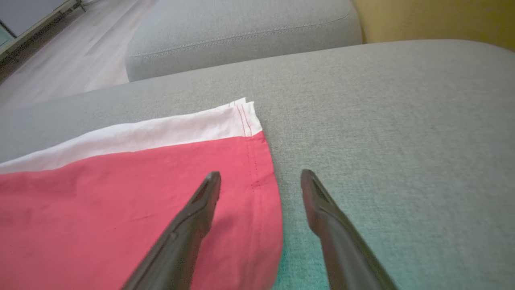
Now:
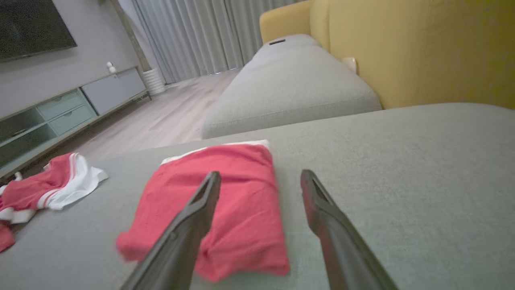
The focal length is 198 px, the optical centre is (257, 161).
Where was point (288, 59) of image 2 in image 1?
out of view
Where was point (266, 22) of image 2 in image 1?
out of view
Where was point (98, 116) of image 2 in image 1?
[15, 38]
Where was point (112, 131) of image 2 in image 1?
[40, 59]
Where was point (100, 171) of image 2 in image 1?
out of view
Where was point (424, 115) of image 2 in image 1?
[415, 62]
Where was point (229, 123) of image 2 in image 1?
[158, 54]
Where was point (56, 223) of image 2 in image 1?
out of view
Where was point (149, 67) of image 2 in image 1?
out of view
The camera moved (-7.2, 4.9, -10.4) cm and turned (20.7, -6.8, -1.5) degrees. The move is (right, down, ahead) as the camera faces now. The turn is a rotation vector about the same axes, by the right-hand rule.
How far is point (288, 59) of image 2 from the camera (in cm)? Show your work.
Match in image 1: out of view, so can't triangulate
Estimated depth ≈ 103.1 cm
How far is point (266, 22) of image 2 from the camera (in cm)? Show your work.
Match in image 1: out of view, so can't triangulate
Estimated depth ≈ 247.6 cm
